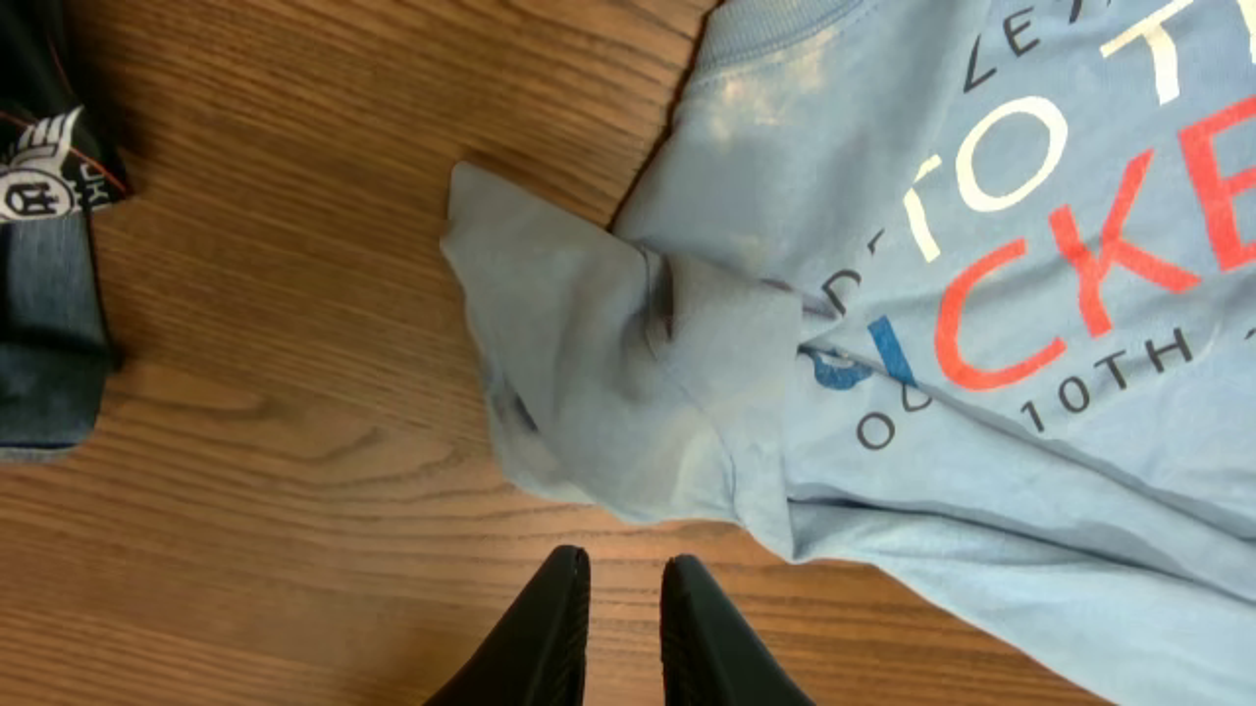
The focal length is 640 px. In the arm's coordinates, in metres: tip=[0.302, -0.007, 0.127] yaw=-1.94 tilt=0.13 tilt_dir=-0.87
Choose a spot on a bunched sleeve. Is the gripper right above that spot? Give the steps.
Bunched sleeve: pixel (579, 363)
Where the gripper would land: (603, 332)
Gap right in the image ~ -0.008 m
Gap up in the image ~ -0.010 m
Image right, in the arm's axes = (cos(yaw), sin(yaw)) = (cos(-1.94), sin(-1.94)) = (-0.361, -0.933)
Image up, in the arm's axes = (-sin(yaw), cos(yaw)) = (0.933, -0.361)
Move = gap right * image right + gap up * image up = -0.008 * (-0.361, -0.933) + (-0.010) * (0.933, -0.361) = (-0.006, 0.011) m
Target = tip + move = (0.302, -0.007) + (-0.006, 0.011) = (0.296, 0.004) m
Distance to move = sqrt((-0.006)**2 + 0.011**2) = 0.013 m
Lined up (within 0.02 m)? 0.013 < 0.02, so yes
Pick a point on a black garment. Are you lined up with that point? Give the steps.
Black garment: pixel (50, 138)
Where the gripper would land: (603, 332)
Gap right in the image ~ -0.145 m
Gap up in the image ~ 0.061 m
Image right, in the arm's axes = (cos(yaw), sin(yaw)) = (cos(-1.94), sin(-1.94)) = (-0.361, -0.933)
Image up, in the arm's axes = (-sin(yaw), cos(yaw)) = (0.933, -0.361)
Move = gap right * image right + gap up * image up = -0.145 * (-0.361, -0.933) + 0.061 * (0.933, -0.361) = (0.109, 0.113) m
Target = tip + move = (0.302, -0.007) + (0.109, 0.113) = (0.411, 0.106) m
Distance to move = sqrt(0.109**2 + 0.113**2) = 0.157 m
Lined up (within 0.02 m)? 0.157 >= 0.02, so no
